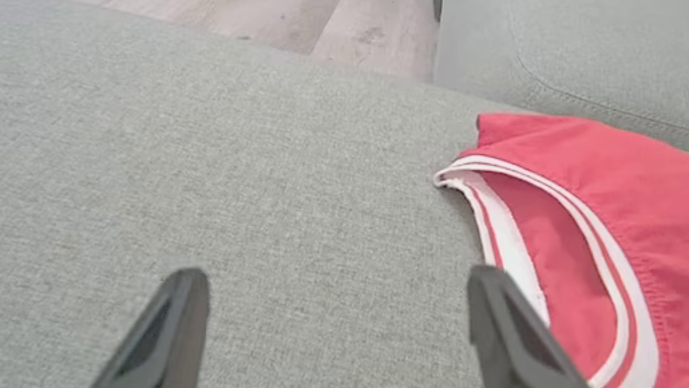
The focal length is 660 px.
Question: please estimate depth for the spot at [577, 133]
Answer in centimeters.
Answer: I'd say 32.4 centimeters.

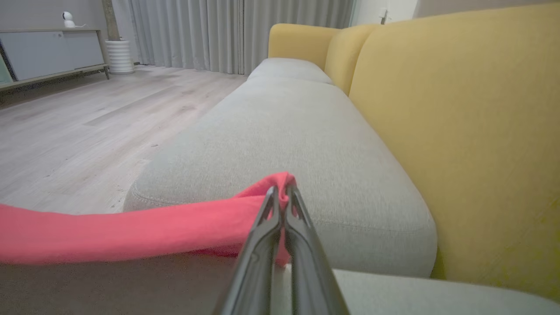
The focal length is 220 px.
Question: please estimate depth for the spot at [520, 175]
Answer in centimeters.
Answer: I'd say 27.6 centimeters.

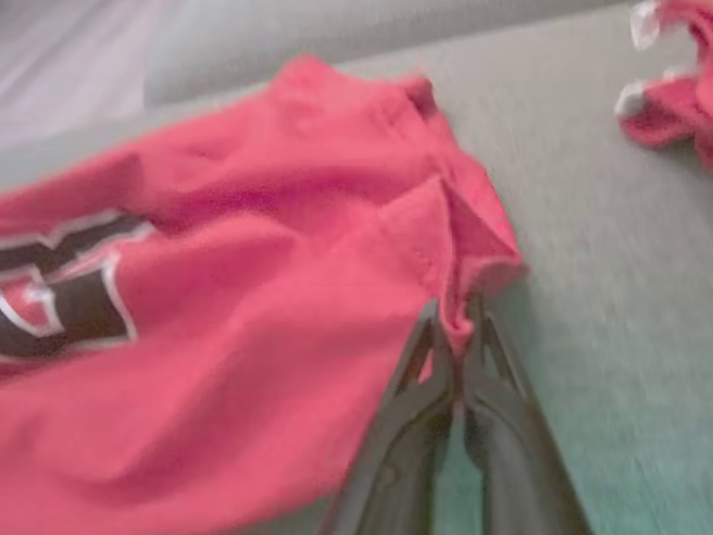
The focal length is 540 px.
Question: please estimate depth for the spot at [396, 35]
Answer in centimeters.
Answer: I'd say 46.9 centimeters.

